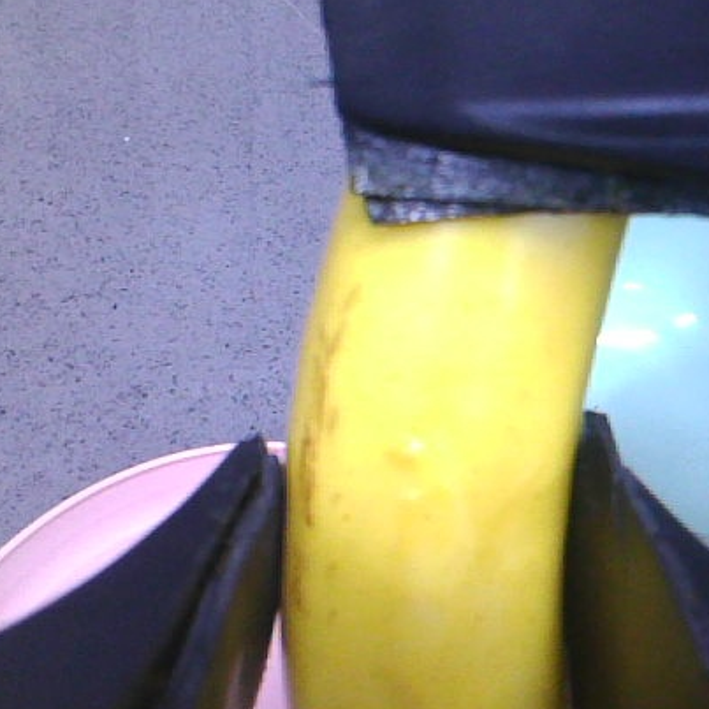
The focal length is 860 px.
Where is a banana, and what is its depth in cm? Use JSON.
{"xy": [445, 359], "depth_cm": 9.9}
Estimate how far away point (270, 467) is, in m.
0.113
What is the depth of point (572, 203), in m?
0.090
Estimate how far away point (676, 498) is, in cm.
35.0
